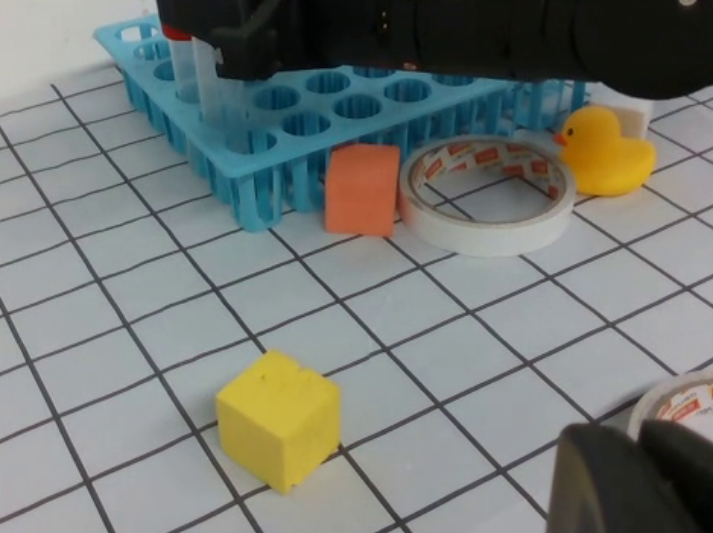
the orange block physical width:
37 millimetres
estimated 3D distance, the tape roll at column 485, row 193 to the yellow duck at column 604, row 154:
65 millimetres
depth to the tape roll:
523 millimetres
